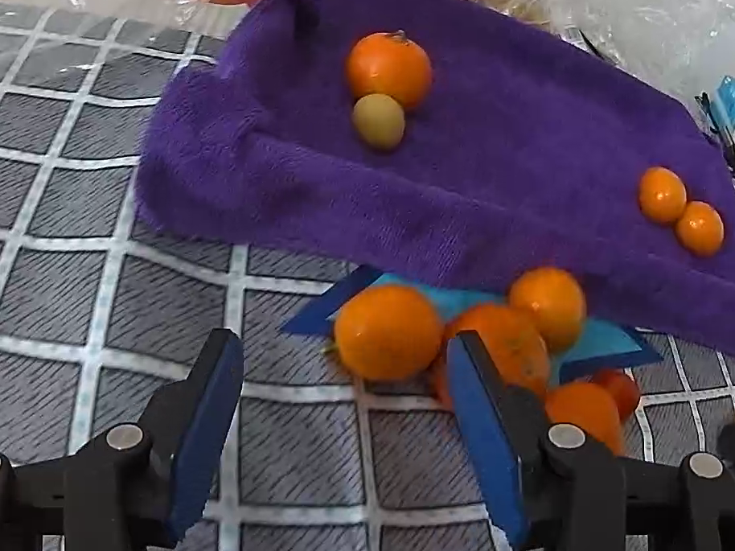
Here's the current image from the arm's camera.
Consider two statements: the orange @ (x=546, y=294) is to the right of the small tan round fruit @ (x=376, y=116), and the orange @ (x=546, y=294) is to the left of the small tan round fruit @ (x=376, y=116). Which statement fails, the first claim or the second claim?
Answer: the second claim
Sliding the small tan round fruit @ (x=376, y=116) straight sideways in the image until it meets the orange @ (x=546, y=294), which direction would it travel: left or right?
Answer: right
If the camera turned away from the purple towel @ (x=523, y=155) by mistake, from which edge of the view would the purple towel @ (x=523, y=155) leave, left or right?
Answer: right
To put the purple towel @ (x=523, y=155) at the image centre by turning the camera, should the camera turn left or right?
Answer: right
